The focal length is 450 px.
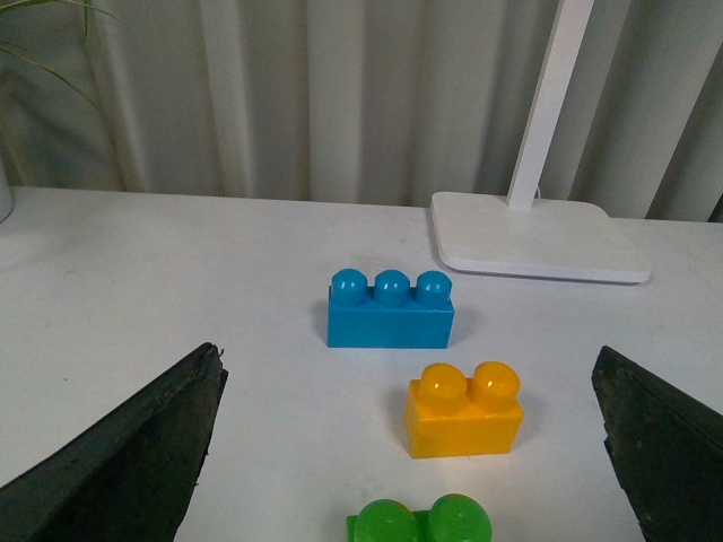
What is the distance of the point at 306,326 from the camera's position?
0.38 m

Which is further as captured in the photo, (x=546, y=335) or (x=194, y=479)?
(x=546, y=335)

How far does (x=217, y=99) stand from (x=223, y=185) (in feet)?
0.42

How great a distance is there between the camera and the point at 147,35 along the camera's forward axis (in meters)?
0.53

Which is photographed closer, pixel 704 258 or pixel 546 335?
pixel 546 335

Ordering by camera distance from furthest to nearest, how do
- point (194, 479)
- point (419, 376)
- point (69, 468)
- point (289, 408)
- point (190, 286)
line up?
point (190, 286), point (419, 376), point (289, 408), point (194, 479), point (69, 468)

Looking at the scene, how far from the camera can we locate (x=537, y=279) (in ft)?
1.50

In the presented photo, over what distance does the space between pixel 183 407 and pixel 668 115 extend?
0.66 m

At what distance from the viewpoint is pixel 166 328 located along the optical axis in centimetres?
36.8

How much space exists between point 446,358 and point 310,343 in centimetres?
10.8

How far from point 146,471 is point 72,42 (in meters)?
0.66

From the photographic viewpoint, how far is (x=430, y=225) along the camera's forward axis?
550 mm

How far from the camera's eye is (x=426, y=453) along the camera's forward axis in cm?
27.4

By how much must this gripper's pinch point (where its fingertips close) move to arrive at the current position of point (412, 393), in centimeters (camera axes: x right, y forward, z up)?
(2.1, 16.9, -5.1)

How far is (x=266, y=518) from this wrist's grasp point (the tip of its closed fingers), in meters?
0.19

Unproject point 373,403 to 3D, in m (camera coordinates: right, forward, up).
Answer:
(0.008, 0.311, -0.087)

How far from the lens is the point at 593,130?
61.2 centimetres

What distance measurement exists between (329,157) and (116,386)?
39.9 cm

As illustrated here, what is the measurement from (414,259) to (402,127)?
9.29 inches

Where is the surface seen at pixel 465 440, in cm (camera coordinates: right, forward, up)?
(6.3, 27.0, -9.8)

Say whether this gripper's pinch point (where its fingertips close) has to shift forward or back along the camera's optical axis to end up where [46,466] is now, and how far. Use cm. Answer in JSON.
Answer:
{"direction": "back", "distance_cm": 3.8}

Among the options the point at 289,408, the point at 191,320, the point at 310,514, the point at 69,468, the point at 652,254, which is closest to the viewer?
the point at 69,468

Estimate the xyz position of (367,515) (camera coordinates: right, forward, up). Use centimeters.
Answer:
(0.3, 19.5, -10.3)

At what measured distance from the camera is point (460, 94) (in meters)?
0.56

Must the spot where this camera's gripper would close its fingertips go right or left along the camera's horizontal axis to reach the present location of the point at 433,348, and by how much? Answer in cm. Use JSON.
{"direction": "right", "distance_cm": 4.7}

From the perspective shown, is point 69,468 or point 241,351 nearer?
point 69,468

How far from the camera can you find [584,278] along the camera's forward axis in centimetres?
45.2
